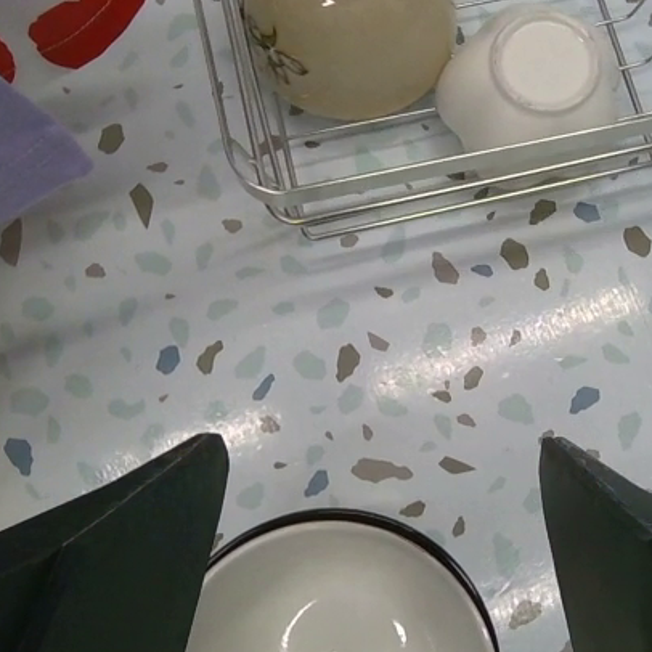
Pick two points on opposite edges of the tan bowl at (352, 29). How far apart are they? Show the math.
Actual size: about 11.1 cm
Edge pixels: (249, 38), (455, 38)
Size in the image = 455 - 249 = 206 px
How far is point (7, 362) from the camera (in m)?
0.331
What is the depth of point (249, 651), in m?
0.246
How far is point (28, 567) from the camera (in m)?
0.072
